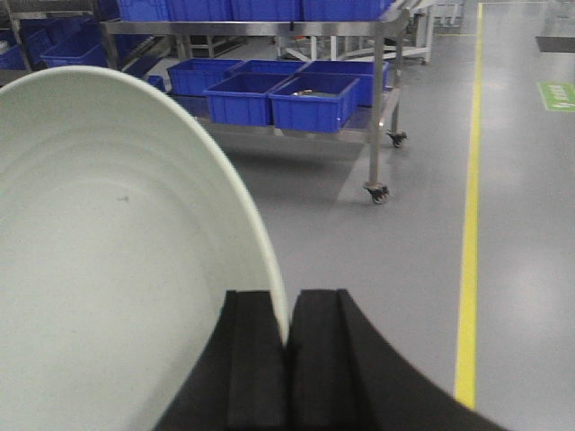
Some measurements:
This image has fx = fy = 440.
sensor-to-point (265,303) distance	0.10 m.
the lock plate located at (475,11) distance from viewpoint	Can't see any lock plate.
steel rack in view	Yes.
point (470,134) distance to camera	2.69 m.
